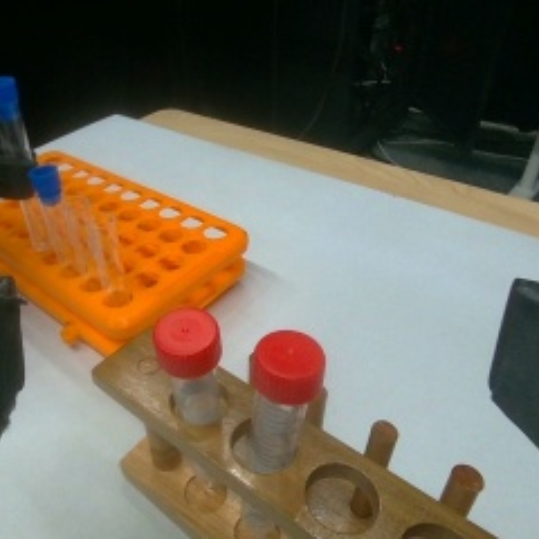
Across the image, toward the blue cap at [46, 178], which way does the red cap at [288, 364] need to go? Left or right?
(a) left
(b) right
a
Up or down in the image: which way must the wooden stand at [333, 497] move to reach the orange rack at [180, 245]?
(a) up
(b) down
a
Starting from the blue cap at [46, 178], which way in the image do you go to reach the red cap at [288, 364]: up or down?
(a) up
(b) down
b
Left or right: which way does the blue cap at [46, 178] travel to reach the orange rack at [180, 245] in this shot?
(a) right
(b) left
a
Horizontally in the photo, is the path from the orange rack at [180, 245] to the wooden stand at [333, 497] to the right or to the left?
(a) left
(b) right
b
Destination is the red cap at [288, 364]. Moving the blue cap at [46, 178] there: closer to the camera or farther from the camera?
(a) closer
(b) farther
a
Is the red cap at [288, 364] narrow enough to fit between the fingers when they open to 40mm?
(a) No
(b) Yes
b
